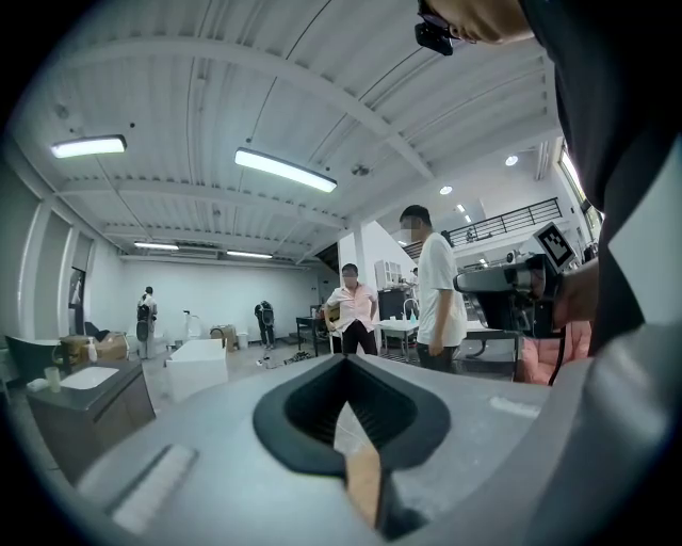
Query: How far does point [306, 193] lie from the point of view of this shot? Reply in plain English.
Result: It's 2.42 meters away.
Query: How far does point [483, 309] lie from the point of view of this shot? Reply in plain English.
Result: It's 0.20 meters away.
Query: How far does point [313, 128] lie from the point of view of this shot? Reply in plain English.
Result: It's 1.32 meters away.
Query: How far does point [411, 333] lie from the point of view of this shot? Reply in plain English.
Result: It's 2.08 meters away.
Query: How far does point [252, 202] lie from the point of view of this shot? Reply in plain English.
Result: It's 2.20 meters away.
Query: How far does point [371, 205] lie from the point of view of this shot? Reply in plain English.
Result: It's 2.76 meters away.
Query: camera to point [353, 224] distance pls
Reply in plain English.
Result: Maybe 3.15 meters.
